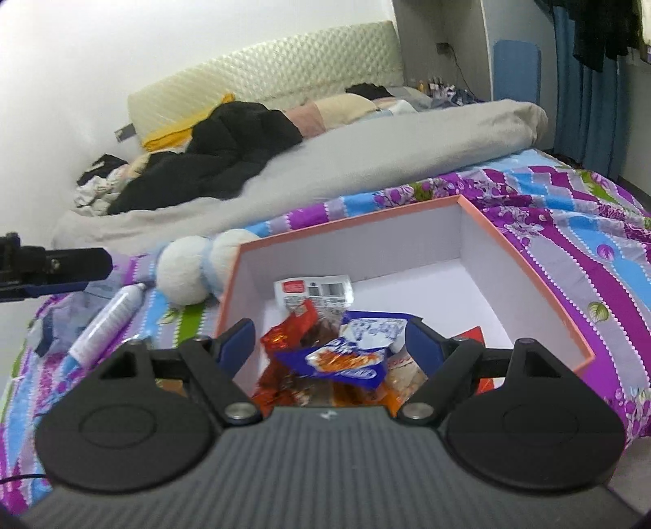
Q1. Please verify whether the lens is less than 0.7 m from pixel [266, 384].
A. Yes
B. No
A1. A

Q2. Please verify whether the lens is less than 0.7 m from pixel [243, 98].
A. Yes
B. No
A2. B

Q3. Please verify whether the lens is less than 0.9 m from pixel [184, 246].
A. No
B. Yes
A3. B

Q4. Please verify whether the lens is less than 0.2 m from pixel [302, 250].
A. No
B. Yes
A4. A

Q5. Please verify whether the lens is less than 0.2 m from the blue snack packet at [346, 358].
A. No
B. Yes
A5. A

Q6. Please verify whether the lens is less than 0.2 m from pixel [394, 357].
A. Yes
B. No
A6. B

